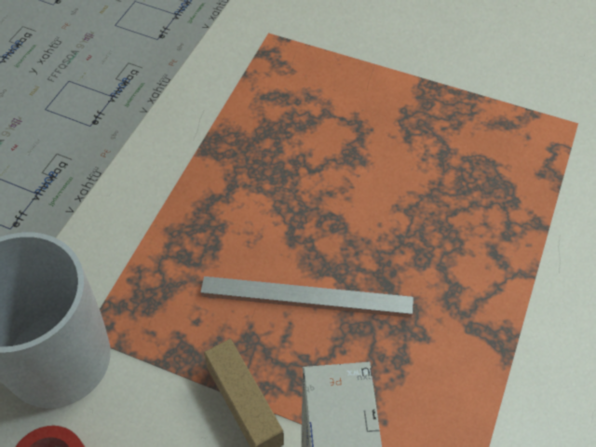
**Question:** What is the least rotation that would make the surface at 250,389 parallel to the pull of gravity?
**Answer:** 90 deg

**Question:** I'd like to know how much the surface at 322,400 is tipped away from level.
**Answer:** 0 deg

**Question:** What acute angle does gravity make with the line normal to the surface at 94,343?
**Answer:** 88 deg

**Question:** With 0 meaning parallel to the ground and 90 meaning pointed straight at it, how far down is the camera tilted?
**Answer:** 57 deg

